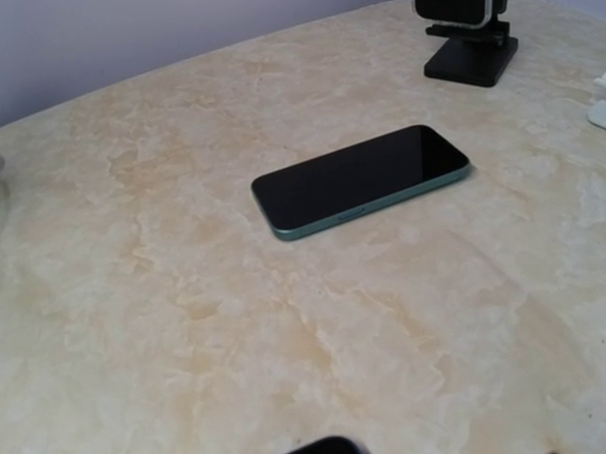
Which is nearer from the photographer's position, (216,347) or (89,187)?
(216,347)

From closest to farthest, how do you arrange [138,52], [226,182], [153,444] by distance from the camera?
[153,444], [226,182], [138,52]

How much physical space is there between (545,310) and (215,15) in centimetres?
53.0

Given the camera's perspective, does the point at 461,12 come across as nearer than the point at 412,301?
No

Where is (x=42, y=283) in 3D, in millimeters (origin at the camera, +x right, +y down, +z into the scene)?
(-176, 38, 327)

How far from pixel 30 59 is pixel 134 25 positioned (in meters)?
0.130

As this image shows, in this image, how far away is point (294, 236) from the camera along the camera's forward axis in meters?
0.327

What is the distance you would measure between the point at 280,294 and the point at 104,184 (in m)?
0.202

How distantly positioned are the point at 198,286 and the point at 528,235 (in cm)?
20.4

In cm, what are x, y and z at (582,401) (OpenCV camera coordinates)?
(13.0, 8.2, 21.9)

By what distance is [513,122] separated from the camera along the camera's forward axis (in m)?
0.404

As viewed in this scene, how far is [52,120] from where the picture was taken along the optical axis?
524 millimetres

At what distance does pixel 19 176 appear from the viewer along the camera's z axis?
44.1 centimetres

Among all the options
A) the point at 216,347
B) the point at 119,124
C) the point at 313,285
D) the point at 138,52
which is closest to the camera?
the point at 216,347

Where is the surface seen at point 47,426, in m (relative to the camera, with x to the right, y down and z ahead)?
(-0.133, 0.103, 0.243)

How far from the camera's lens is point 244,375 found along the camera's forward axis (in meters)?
0.256

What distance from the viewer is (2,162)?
18.50 inches

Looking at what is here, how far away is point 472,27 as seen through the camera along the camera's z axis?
435 millimetres

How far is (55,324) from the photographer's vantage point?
0.298 metres

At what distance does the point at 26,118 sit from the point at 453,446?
54.4cm

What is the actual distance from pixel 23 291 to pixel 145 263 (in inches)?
3.45

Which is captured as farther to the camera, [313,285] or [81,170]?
[81,170]

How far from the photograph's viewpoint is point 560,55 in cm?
49.2
